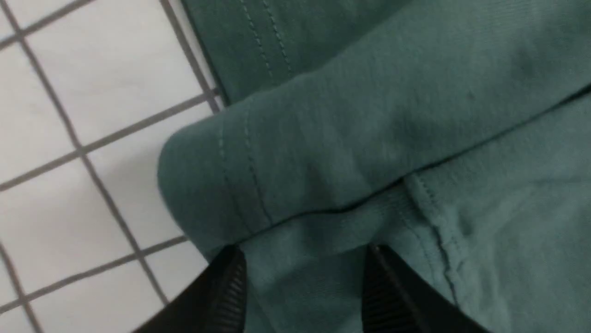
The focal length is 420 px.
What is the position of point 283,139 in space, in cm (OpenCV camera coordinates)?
(-0.3, -0.8, 10.3)

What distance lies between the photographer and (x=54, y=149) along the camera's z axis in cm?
13.5

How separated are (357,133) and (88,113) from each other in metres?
0.086

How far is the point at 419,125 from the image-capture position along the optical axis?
0.097 m

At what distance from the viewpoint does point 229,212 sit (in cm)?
10.9

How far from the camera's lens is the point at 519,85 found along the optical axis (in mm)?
95

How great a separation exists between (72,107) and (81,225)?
0.039 meters

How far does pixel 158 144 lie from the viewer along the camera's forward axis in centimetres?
13.1

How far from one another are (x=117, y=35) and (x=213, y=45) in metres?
0.030

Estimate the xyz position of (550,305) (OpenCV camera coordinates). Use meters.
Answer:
(0.078, 0.041, 0.129)

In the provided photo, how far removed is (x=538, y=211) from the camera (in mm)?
122

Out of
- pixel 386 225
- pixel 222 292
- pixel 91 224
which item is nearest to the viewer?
pixel 222 292

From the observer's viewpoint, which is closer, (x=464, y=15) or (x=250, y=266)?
(x=464, y=15)

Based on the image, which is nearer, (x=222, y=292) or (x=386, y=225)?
(x=222, y=292)

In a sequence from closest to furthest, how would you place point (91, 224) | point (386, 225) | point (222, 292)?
point (222, 292) → point (386, 225) → point (91, 224)

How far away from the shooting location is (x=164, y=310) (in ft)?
0.269

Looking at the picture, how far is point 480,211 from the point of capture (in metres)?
0.115

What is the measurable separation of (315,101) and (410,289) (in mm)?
48

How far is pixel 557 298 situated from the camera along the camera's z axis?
128 mm

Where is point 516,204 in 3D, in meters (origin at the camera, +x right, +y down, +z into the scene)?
(0.062, 0.009, 0.119)

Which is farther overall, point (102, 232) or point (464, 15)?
point (102, 232)

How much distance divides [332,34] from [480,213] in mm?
64

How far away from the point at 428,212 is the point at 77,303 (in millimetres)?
124
